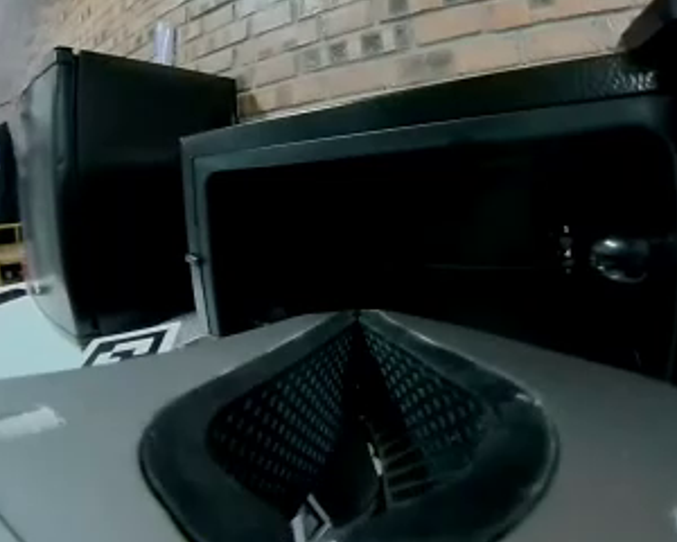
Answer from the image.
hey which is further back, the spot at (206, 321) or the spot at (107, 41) The spot at (107, 41).
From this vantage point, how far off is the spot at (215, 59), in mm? 712 mm.
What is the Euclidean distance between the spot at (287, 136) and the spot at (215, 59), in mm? 717 mm.
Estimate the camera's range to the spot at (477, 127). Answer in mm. 145 mm.
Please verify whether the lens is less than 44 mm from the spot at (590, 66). Nope.
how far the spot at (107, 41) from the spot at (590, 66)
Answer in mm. 1543 mm.
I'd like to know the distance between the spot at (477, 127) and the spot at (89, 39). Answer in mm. 1717 mm.
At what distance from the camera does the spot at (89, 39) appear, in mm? 1058 mm.
